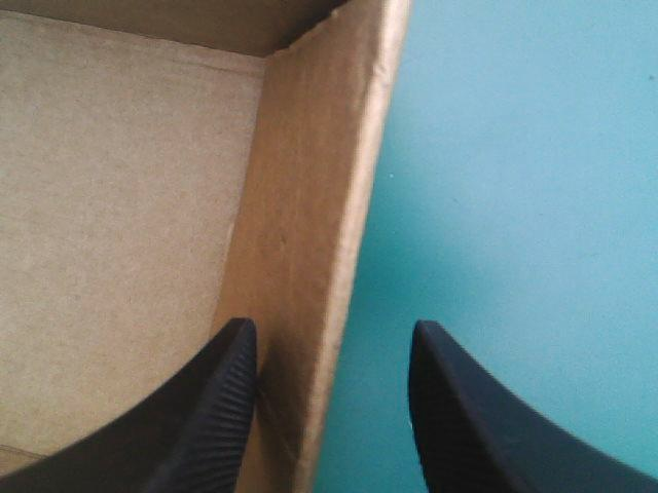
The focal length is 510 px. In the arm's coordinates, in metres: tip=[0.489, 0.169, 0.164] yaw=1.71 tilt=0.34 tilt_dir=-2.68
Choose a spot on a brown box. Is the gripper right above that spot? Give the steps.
Brown box: pixel (188, 153)
Going straight down, the gripper lands at: (333, 356)
Offset right in the image ≈ -0.061 m
Offset up in the image ≈ 0.054 m
Image right, in the arm's axes = (cos(yaw), sin(yaw)) = (cos(1.71), sin(1.71)) = (-0.139, 0.990)
Image up, in the arm's axes = (-sin(yaw), cos(yaw)) = (-0.990, -0.139)
Move = offset right × image right + offset up × image up = -0.061 × (-0.139, 0.990) + 0.054 × (-0.990, -0.139) = (-0.045, -0.068) m
New position = tip + move = (0.489, 0.169) + (-0.045, -0.068) = (0.444, 0.101) m
Distance to move = √((-0.045)² + (-0.068)²) = 0.082 m
Lined up (within 0.02 m)? 0.082 ≥ 0.02, so no
